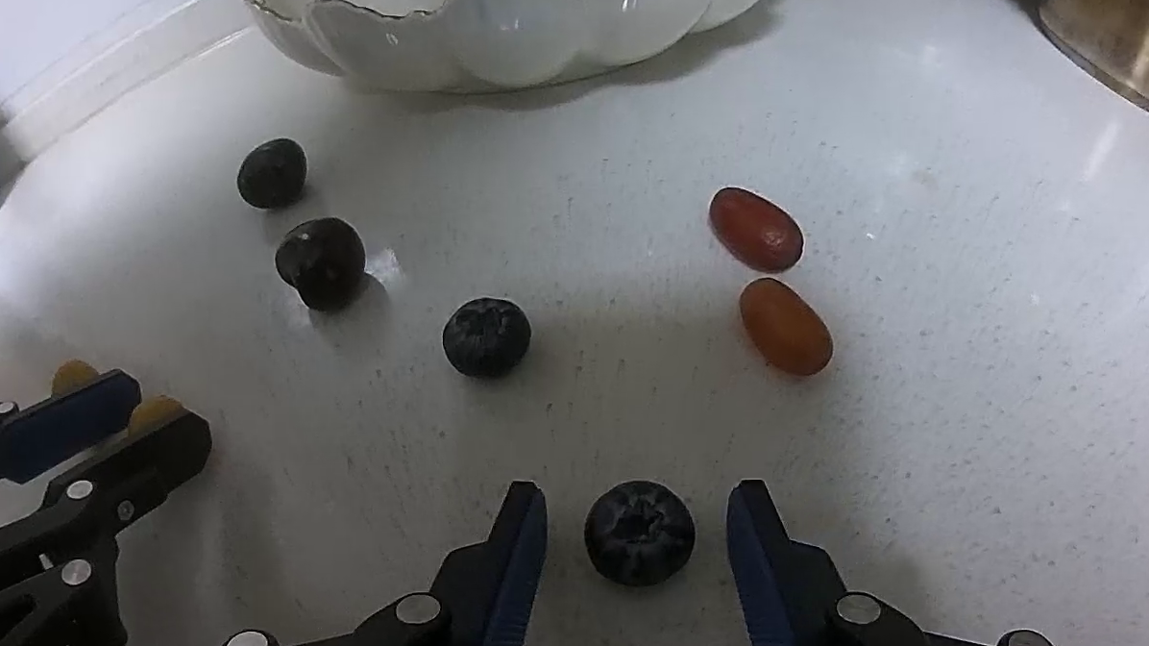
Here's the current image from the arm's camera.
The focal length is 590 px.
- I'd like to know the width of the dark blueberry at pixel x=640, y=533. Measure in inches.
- Something like 0.9 inches.
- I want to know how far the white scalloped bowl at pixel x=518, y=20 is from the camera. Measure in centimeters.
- The depth is 16.7 centimeters.
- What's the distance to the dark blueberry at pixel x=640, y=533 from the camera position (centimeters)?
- It's roughly 11.3 centimeters from the lens.
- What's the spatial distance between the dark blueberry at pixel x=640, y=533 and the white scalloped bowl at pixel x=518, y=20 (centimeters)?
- About 15.4 centimeters, straight-line.
